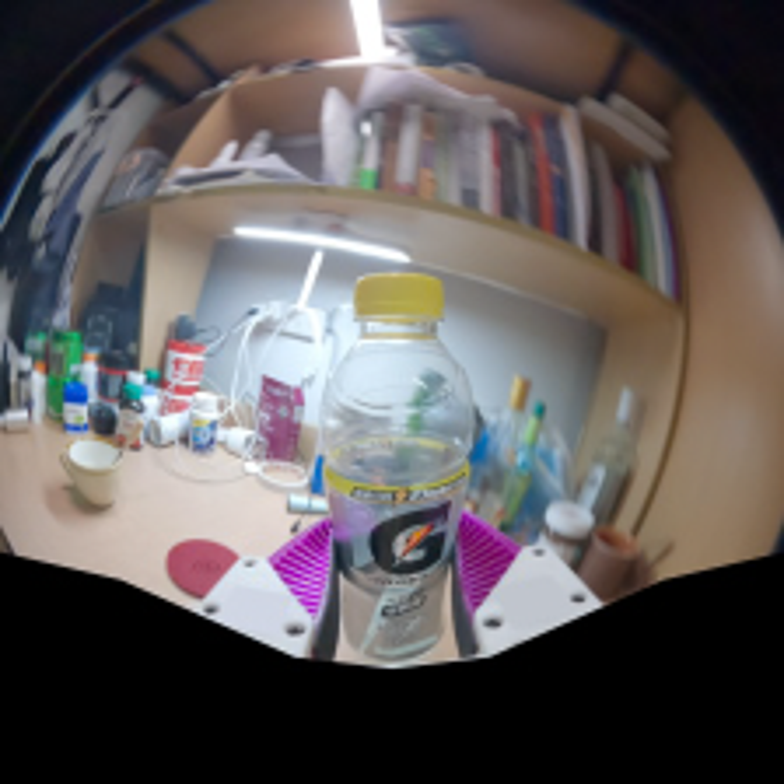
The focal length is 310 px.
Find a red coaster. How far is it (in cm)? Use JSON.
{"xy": [194, 568], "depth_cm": 22.1}
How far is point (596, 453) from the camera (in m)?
0.444
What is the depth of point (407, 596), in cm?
10.5
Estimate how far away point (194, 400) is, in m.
0.487
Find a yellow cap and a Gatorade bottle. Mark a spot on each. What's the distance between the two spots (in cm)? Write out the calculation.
Yellow cap: pixel (397, 295), depth ≈ 9.5 cm
Gatorade bottle: pixel (397, 411), depth ≈ 9.3 cm
Offset across the image ≈ 3.7 cm
Depth offset = 9.5 - 9.3 = 0.2 cm
Straight-line distance = √(offset across the image² + depth offset²) = √(3.7² + 0.2²) = 3.7 cm
